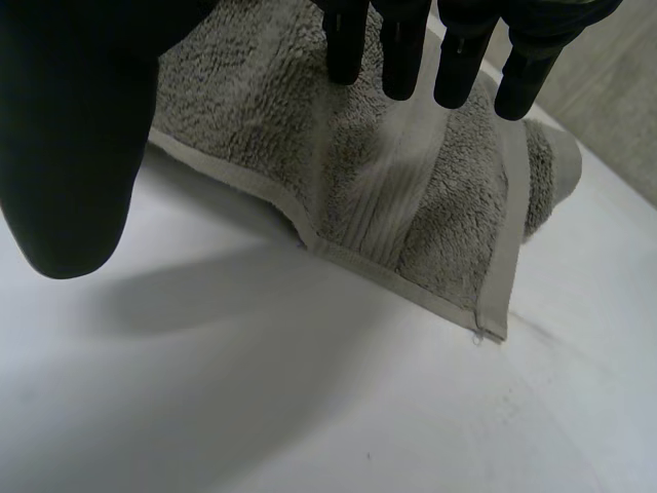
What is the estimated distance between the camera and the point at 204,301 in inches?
5.67

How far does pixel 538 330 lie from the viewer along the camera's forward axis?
0.735 feet

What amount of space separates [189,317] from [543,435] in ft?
0.516

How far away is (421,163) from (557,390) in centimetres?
13.1

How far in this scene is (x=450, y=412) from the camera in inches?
6.30

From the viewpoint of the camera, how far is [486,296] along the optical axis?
0.211 m

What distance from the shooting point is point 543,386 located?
0.195 m

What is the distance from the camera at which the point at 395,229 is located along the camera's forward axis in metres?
0.197

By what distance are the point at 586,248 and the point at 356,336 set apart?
26.9 centimetres

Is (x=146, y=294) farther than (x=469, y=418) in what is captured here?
No

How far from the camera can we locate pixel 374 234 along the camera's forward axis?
0.637ft

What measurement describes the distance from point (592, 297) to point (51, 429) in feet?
1.027

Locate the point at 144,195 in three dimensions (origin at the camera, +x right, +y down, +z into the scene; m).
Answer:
(-0.072, -0.019, 0.161)

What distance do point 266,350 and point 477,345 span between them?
0.352 ft

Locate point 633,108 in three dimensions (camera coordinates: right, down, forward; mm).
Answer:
(444, -194, 575)

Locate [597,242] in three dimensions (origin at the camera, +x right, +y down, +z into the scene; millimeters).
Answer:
(243, 0, 357)

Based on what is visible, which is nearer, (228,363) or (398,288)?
(228,363)

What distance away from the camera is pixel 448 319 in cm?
19.5

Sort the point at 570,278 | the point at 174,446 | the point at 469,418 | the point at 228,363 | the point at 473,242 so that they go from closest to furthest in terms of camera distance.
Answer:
1. the point at 174,446
2. the point at 228,363
3. the point at 469,418
4. the point at 473,242
5. the point at 570,278

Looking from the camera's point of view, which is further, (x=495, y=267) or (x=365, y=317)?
(x=495, y=267)

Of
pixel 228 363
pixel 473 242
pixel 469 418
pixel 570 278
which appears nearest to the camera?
pixel 228 363

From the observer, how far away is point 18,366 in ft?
0.355
